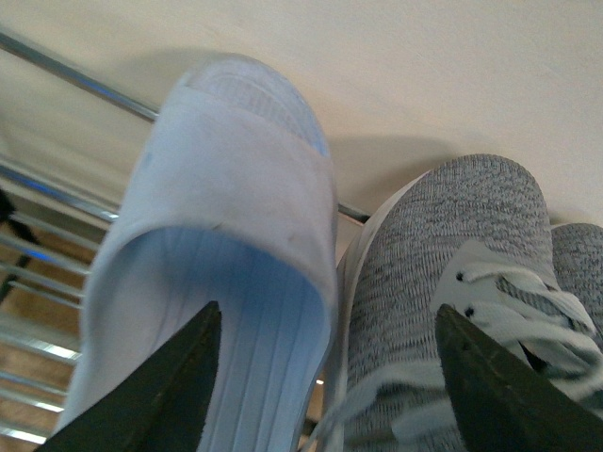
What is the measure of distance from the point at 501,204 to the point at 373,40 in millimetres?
90

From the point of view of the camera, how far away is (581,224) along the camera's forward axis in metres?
0.22

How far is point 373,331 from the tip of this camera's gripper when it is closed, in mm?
45

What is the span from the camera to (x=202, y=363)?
0.270ft

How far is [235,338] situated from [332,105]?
12.4 cm

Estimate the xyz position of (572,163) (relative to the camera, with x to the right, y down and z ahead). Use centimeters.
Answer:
(14.1, -3.5, 19.3)

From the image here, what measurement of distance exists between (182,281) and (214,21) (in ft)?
0.39

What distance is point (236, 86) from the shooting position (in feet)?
0.49

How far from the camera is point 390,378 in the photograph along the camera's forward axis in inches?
4.60

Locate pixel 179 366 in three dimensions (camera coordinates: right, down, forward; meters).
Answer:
(-0.024, 0.026, 0.073)

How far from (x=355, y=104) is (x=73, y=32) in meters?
0.15

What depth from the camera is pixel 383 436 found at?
110 mm

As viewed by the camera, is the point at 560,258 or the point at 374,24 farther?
the point at 560,258

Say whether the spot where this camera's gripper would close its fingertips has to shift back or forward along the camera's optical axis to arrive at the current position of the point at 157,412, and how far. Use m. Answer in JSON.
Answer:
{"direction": "back", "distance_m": 0.037}

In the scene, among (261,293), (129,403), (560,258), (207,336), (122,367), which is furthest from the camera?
(560,258)

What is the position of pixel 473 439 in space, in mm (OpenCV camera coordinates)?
(38, 46, 82)

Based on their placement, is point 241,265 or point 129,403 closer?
point 129,403

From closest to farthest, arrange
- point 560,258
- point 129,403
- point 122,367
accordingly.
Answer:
point 129,403 → point 122,367 → point 560,258

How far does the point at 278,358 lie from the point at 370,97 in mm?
129

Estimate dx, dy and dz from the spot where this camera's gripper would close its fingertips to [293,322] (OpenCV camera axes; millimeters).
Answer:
(-11, 14, 48)

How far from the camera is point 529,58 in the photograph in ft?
0.50

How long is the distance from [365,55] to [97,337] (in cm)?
15.3

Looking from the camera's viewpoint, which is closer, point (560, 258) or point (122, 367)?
point (122, 367)

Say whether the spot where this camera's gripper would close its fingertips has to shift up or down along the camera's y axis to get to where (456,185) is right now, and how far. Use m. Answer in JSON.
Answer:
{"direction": "up", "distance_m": 0.043}

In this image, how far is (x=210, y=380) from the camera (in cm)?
9.0

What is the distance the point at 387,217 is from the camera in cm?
17.8

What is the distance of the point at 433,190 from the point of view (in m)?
0.17
